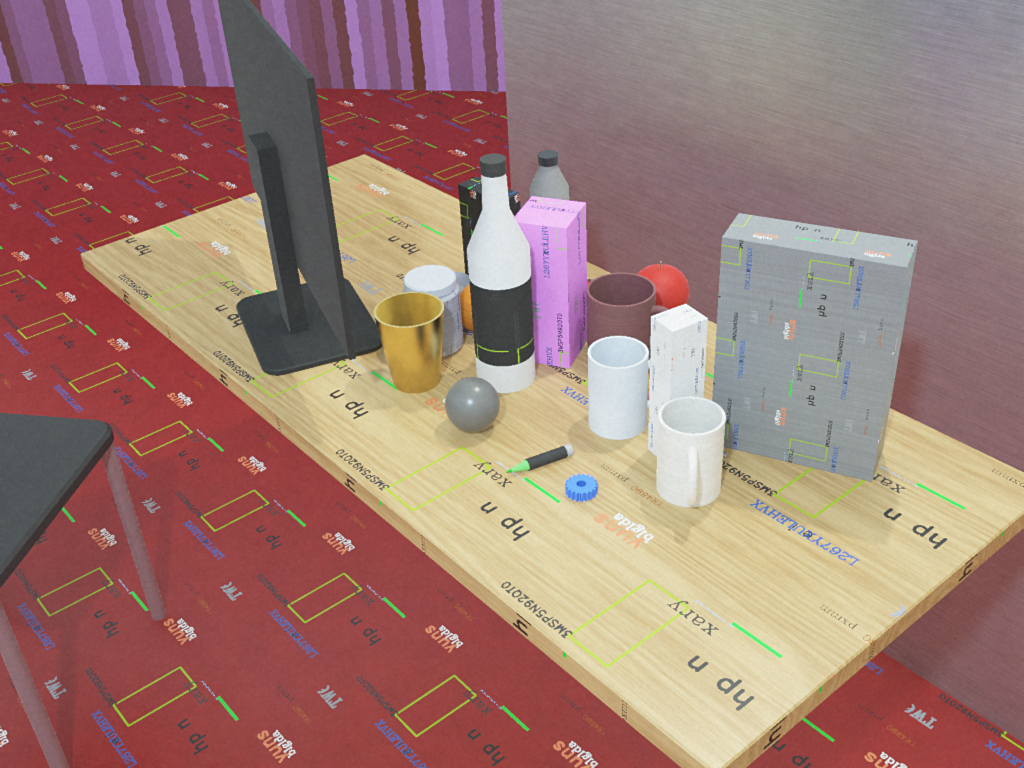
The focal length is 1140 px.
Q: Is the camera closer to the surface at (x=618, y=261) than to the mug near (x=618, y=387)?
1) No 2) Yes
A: 1)
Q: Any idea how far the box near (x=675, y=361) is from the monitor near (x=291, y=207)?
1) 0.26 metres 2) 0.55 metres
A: 2)
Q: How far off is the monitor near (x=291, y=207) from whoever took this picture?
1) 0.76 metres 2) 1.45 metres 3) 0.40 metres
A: 2)
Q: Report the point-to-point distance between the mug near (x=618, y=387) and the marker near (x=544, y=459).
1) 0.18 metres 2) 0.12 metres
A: 2)
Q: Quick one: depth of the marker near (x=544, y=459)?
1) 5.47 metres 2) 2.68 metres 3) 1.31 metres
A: 3)
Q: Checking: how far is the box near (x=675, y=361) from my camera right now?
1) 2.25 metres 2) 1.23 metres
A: 2)
